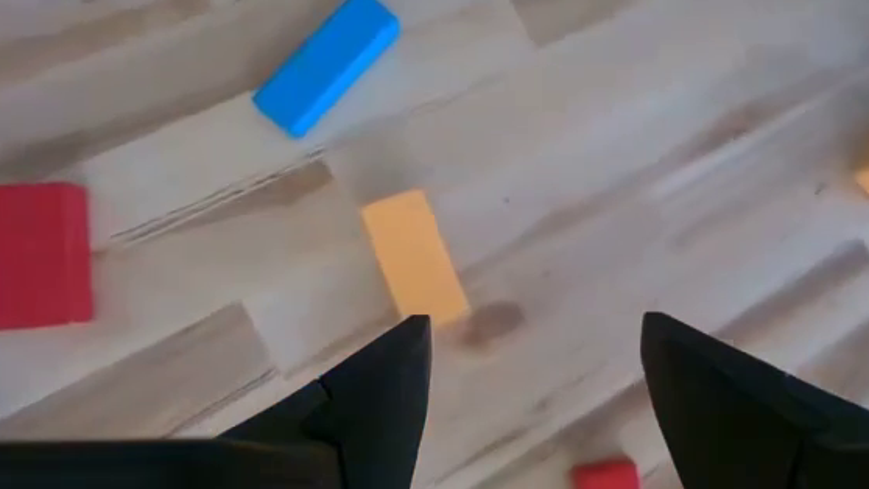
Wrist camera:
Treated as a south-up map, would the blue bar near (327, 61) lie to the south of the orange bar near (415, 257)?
yes
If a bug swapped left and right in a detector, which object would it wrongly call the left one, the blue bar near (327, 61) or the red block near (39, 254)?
the blue bar
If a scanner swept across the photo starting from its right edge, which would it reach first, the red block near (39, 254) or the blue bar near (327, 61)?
the blue bar
